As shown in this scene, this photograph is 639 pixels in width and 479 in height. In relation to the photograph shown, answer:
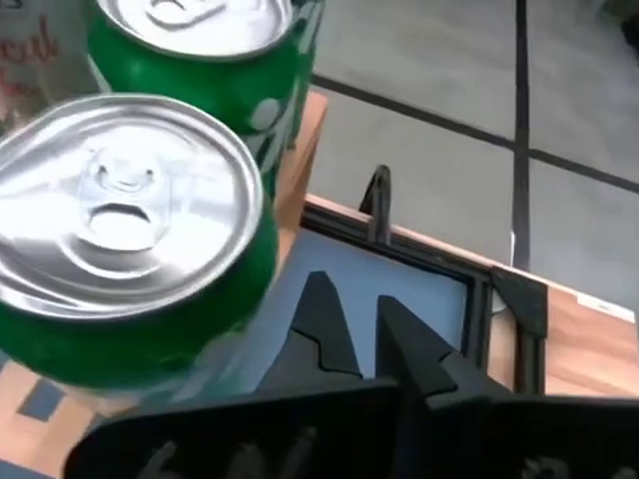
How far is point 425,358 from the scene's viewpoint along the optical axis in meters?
0.077

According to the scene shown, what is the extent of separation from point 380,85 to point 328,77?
22.1 centimetres

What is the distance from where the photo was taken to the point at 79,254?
3.12 inches

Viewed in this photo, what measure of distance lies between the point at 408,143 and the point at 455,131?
244 mm

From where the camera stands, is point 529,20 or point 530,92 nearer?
point 530,92

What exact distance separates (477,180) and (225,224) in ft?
5.405

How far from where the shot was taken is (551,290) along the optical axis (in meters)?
0.441

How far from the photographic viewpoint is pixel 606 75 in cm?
218.6

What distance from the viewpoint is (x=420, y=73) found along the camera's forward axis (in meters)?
1.904

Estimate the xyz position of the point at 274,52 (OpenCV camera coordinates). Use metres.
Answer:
(-0.012, -0.053, 0.122)

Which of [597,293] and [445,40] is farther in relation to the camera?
[445,40]

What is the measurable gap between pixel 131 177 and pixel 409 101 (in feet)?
6.007

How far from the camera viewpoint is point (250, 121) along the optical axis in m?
0.130

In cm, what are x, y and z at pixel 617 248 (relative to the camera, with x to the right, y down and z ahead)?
(109.5, 3.2, 152.1)

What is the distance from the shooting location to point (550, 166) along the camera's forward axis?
5.594 ft

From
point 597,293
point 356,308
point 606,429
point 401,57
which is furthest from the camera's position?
point 401,57

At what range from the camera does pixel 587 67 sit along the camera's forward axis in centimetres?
220.2

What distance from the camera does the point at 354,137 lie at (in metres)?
1.621

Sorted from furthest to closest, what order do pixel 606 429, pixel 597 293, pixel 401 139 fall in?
pixel 401 139
pixel 597 293
pixel 606 429

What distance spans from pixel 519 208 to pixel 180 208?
1.658m

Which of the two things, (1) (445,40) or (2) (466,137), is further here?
(1) (445,40)

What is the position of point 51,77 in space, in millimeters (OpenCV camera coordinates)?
(-102, -62, 168)

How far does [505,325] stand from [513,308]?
0.019 meters
